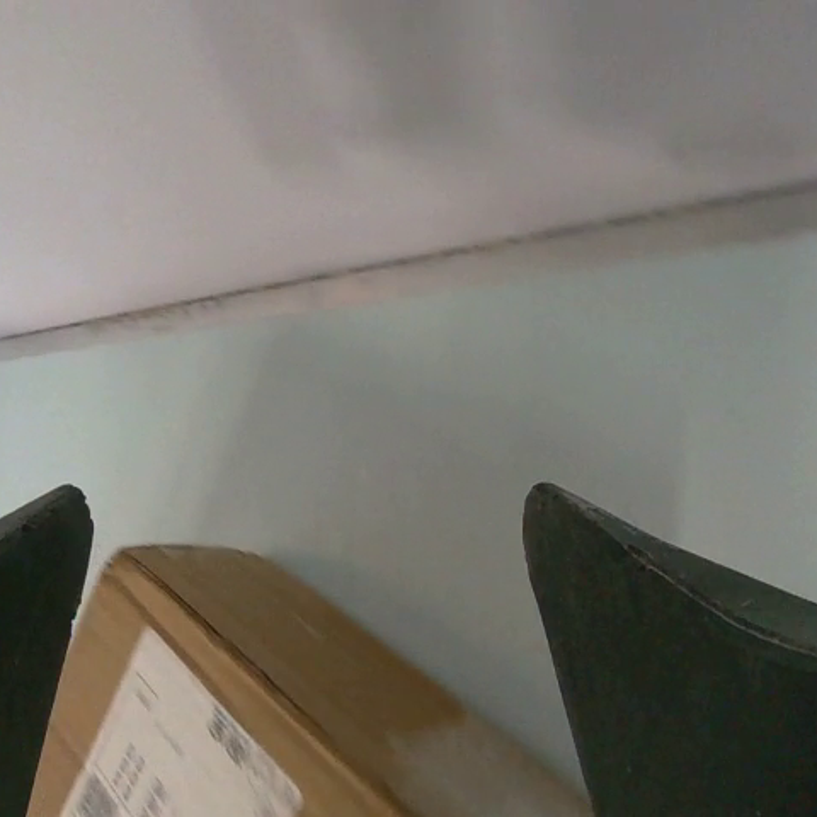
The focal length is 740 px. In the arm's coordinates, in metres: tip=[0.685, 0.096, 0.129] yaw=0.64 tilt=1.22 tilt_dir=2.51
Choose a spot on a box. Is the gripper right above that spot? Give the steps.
Box: at (239, 710)
Spot straight below the gripper: (527, 526)
Gap right in the image ≈ -0.053 m
Gap up in the image ≈ -0.051 m
Image right, in the arm's axes = (cos(yaw), sin(yaw)) = (cos(0.64), sin(0.64)) = (0.802, 0.597)
Image up, in the arm's axes = (-sin(yaw), cos(yaw)) = (-0.597, 0.802)
Move = gap right × image right + gap up × image up = -0.053 × (0.802, 0.597) + (-0.051) × (-0.597, 0.802) = (-0.012, -0.073) m
New position = tip + move = (0.685, 0.096) + (-0.012, -0.073) = (0.673, 0.023) m
Length of the move = √((-0.012)² + (-0.073)²) = 0.074 m
Lined up (within 0.02 m)? 0.074 ≥ 0.02, so no
